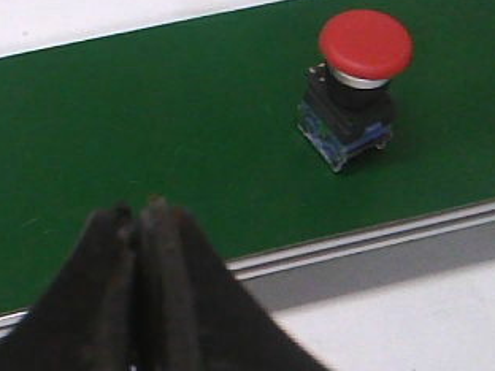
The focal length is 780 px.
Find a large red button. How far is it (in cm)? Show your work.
Position in the image: (364, 42)
Edge pixels: (321, 45), (411, 45)
Apparent size = 411 − 321 = 90 px
True size ≈ 3.7 cm
Depth = focal length × true size / apparent size = 780 × 3.7 / 90 = 32.1 cm
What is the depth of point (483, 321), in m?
0.391
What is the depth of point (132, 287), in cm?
10.0
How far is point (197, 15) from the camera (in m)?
0.534
